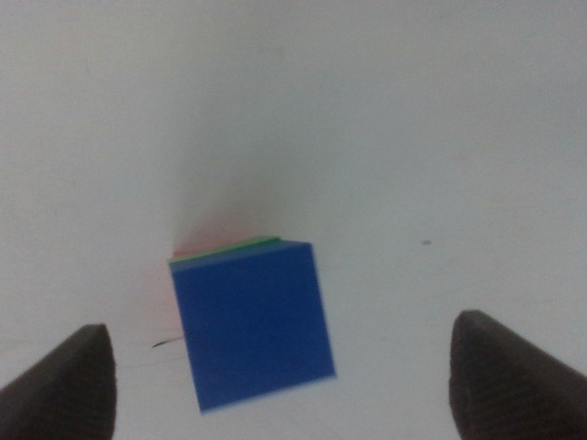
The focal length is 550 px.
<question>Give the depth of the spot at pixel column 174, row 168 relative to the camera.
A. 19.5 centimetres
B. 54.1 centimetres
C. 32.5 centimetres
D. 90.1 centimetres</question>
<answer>C</answer>
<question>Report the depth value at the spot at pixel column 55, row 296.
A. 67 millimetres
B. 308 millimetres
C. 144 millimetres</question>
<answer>B</answer>
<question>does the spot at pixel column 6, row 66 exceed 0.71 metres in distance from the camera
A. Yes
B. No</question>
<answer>B</answer>
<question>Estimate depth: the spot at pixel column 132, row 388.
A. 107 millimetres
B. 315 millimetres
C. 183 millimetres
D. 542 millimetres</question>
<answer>B</answer>
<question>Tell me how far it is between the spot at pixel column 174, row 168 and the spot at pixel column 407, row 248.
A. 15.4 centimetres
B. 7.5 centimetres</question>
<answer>A</answer>
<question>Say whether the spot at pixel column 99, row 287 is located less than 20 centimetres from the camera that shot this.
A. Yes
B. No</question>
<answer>B</answer>
